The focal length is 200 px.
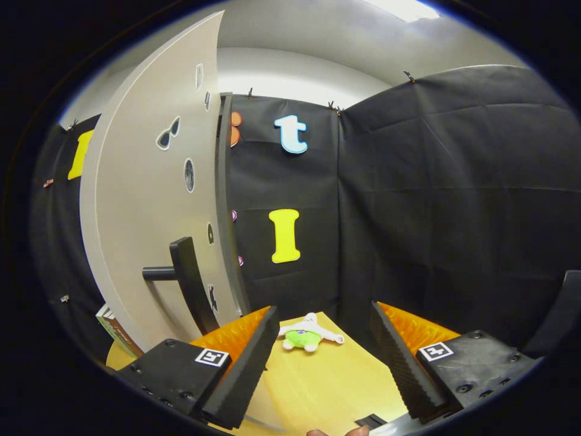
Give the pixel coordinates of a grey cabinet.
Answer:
[154,212]

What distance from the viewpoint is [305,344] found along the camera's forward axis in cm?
43.9

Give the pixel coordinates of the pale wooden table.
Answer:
(324,387)

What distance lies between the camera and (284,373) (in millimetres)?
358

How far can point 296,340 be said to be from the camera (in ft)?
1.483

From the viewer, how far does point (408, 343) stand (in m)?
0.071

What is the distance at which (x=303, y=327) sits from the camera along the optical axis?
0.509 m

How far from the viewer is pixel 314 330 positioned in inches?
19.40

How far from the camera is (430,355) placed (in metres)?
0.049

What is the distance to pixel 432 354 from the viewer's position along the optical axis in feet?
0.161

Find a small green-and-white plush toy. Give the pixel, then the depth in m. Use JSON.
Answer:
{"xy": [305, 334], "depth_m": 0.467}
